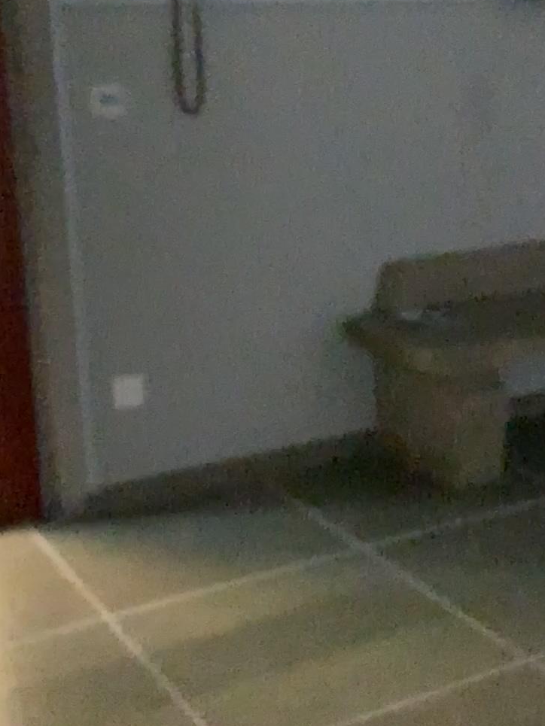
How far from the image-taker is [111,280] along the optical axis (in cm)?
340

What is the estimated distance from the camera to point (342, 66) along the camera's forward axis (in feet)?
11.7

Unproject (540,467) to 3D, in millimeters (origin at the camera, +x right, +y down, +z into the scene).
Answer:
(815, 318, 3684)

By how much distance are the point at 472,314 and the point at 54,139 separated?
132cm

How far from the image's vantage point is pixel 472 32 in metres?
3.75

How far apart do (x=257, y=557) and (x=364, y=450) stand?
2.60 feet

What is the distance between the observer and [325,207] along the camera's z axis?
3662 mm

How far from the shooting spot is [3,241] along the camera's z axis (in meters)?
3.29

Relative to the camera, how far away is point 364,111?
3.65 meters

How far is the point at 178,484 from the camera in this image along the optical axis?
3.59m

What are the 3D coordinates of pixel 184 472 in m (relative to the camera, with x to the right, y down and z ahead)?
(-0.26, 0.32, 3.63)

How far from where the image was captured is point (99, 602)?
116 inches

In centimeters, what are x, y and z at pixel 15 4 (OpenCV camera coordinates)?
(-66, -93, 315)

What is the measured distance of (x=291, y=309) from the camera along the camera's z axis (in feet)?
12.1
